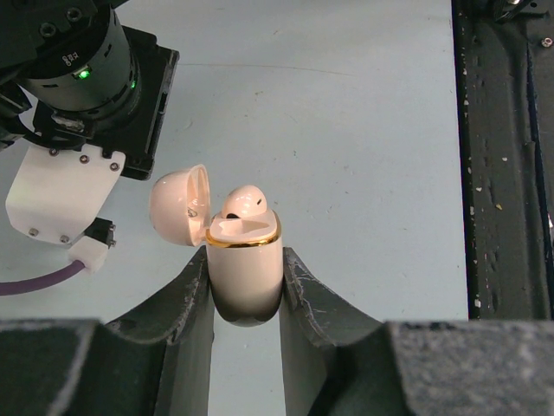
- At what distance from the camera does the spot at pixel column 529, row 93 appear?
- Close to 35.3 centimetres.
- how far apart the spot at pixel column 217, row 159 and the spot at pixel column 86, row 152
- About 12.4 centimetres.
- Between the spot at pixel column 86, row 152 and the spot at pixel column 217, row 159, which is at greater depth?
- The spot at pixel column 217, row 159 is farther.
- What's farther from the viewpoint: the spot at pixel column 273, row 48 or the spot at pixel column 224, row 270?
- The spot at pixel column 273, row 48 lies farther out.
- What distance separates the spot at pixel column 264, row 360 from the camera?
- Close to 28.3 centimetres.
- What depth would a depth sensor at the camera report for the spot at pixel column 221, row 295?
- Depth: 10.6 centimetres.
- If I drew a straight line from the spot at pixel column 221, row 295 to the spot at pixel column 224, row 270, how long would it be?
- About 0.8 centimetres, straight-line.
